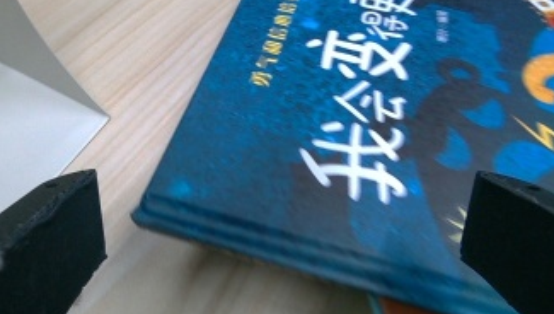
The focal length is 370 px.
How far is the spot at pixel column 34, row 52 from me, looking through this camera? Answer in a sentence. The spot at pixel column 34, row 52 is at a depth of 15.8 centimeters.
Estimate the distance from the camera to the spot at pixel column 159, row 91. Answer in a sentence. The spot at pixel column 159, row 91 is at a depth of 18.5 centimeters.
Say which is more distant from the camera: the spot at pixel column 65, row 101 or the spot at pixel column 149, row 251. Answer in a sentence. Of the spot at pixel column 65, row 101 and the spot at pixel column 149, row 251, the more distant from the viewpoint is the spot at pixel column 65, row 101.
